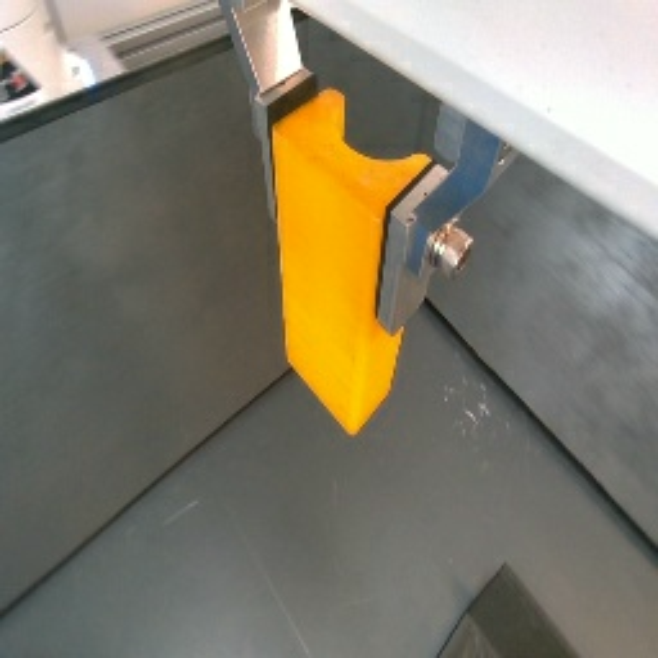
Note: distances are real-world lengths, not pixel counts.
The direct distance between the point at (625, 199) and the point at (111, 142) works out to 311 millimeters.
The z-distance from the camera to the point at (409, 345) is 405 millimeters.
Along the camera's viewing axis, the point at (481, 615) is 286 millimeters out.
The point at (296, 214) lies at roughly 137 millimeters from the camera.
